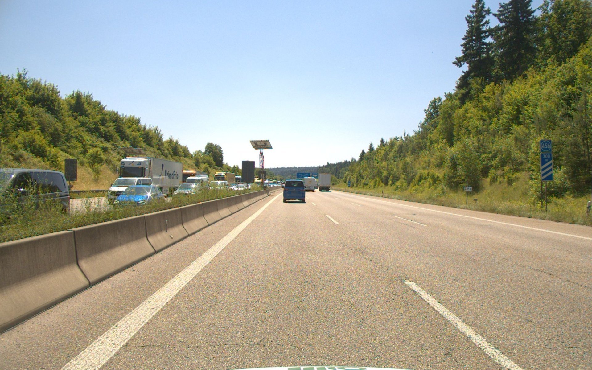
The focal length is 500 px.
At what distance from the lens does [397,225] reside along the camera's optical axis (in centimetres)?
1861

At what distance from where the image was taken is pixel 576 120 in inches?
1205

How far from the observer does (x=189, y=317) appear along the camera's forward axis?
561 cm

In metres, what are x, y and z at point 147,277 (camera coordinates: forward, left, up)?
(7.94, 2.45, -1.46)

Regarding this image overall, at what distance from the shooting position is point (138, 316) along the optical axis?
18.4 ft

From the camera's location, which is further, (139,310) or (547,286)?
(547,286)

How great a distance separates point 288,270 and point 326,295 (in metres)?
1.99

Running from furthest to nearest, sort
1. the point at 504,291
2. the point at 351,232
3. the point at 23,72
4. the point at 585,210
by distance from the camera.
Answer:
the point at 23,72, the point at 585,210, the point at 351,232, the point at 504,291

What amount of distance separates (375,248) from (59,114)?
237 feet

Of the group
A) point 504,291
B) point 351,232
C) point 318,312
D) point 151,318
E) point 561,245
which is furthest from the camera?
point 351,232

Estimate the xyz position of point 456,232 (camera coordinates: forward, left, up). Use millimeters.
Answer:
(16196, -5058, -1558)

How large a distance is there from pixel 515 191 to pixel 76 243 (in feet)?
121

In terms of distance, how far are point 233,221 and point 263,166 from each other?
48.8 metres

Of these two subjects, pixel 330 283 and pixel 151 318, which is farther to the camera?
pixel 330 283

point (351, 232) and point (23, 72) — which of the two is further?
point (23, 72)

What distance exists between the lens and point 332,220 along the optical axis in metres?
20.1

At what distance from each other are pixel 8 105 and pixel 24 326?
64980 millimetres

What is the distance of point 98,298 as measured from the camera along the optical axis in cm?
647

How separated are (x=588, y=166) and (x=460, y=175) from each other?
67.4 ft

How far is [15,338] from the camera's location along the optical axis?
4.78 meters

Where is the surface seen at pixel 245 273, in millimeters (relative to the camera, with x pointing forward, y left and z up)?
(8291, 921, -1454)

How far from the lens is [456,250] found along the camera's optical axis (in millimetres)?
11688

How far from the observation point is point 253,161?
162ft
